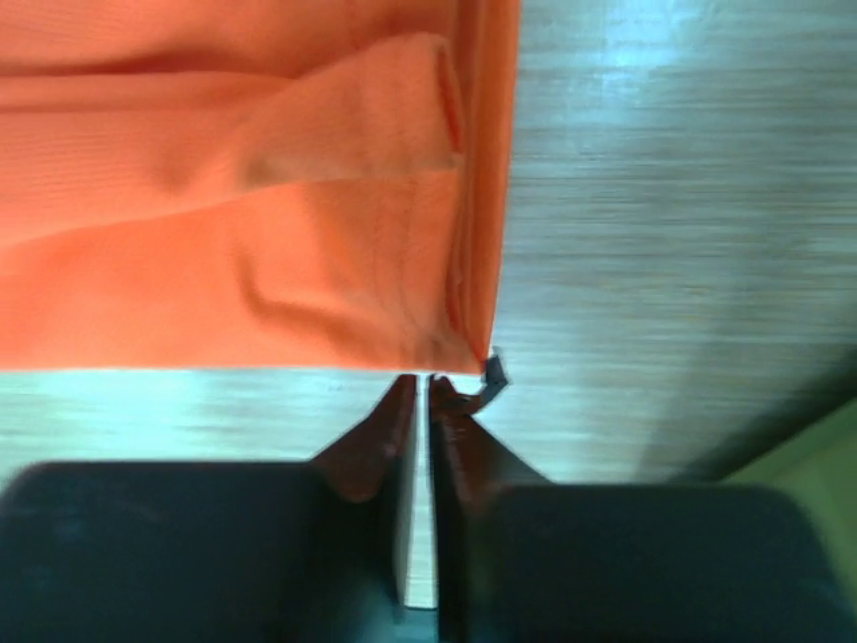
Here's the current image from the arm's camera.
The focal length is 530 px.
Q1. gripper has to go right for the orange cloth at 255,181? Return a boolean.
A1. False

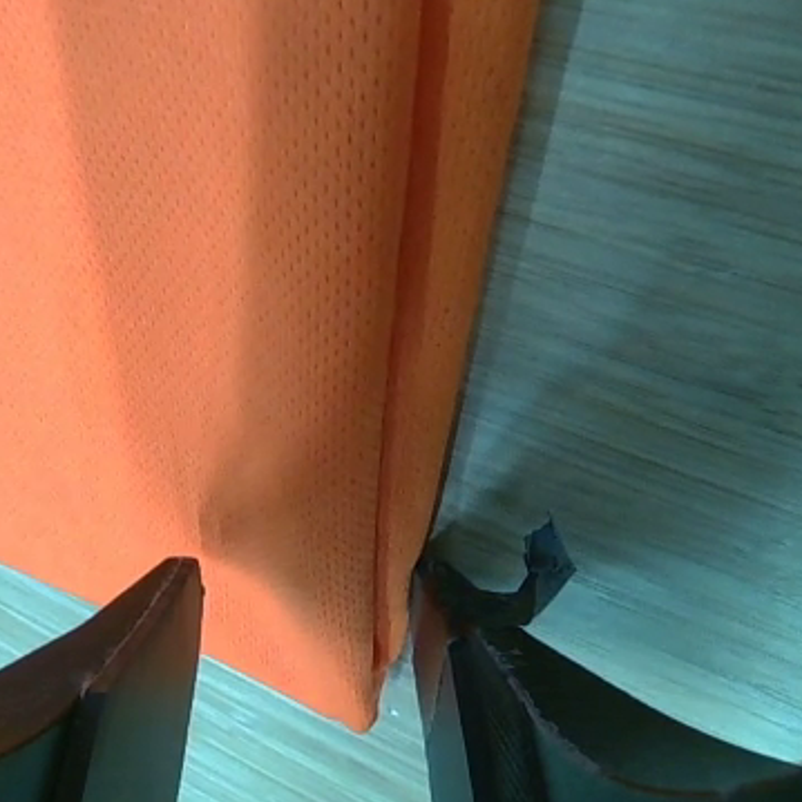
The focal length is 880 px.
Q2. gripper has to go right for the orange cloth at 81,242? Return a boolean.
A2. False

